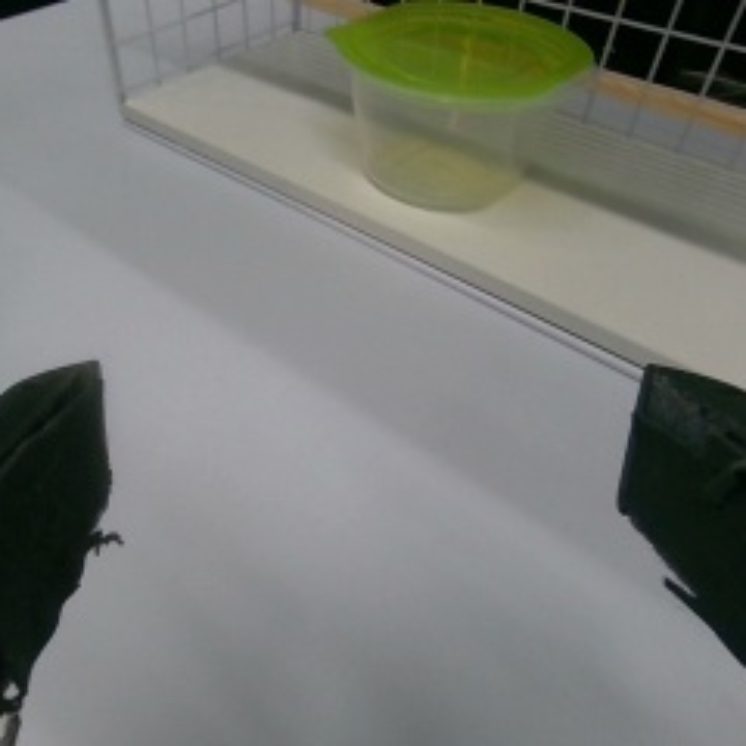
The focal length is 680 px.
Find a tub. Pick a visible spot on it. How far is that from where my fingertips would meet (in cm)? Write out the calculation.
Where the fingertips would meet: at (350, 411), depth ≈ 11.2 cm
Tub: at (455, 101), depth ≈ 25.5 cm
Forward = object depth - fingertip depth = 25.5 - 11.2 = 14.3 cm
Right of the fingertips ≈ 5.1 cm
Down from the fingertips ≈ -10.9 cm
Straight-line distance = √(forward² + right² + down²) = √(14.3² + 5.1² + (-10.9)²) = 18.7 cm
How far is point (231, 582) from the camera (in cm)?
19.8
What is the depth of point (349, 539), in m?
0.21
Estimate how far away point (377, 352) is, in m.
0.27
